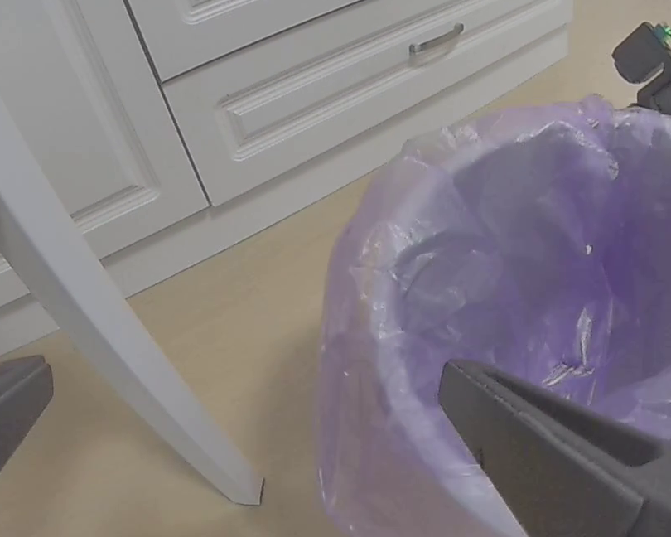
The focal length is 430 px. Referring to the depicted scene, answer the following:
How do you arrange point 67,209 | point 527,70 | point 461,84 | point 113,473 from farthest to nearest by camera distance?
1. point 527,70
2. point 461,84
3. point 67,209
4. point 113,473

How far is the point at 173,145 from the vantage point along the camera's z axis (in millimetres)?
460

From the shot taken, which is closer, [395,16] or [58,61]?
[58,61]

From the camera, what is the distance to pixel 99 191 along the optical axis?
1.452 ft

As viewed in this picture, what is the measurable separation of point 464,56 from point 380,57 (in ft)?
0.57

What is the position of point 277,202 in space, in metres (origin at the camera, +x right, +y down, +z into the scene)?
(-0.080, -0.092, 0.602)

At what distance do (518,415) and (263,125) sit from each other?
1.611 feet

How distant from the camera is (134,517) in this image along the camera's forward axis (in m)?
0.36

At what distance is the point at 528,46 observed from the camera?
0.71 meters

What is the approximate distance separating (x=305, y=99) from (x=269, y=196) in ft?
0.48

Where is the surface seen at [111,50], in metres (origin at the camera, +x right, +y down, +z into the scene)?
(-0.226, -0.216, 0.358)

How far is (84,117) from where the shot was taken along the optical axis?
0.38m

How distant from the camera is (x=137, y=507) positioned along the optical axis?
0.37m

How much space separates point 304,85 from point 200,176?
176 millimetres

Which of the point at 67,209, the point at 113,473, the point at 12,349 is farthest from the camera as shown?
the point at 12,349

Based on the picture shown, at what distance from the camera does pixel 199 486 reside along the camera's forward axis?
1.249ft

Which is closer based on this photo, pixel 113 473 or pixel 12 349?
pixel 113 473

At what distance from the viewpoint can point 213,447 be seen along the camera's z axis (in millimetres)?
270

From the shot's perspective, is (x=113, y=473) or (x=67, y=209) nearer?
(x=113, y=473)

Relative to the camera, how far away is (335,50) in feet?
1.65

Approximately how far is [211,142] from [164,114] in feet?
0.23

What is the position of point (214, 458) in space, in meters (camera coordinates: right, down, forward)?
(-0.073, 0.127, 0.272)

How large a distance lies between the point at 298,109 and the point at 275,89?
4.4 centimetres
